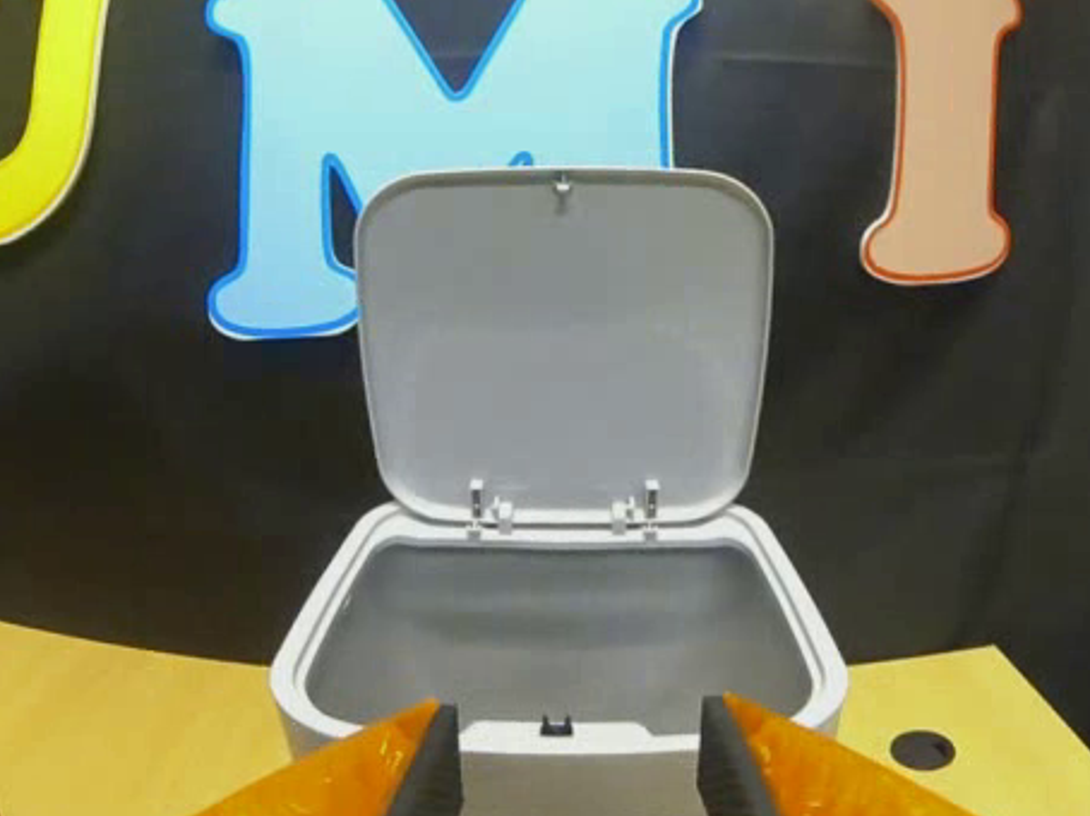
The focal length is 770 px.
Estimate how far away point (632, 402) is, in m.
0.363
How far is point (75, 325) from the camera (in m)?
0.510
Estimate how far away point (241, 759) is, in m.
0.494
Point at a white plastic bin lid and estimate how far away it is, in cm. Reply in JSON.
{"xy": [563, 286], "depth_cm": 34.0}
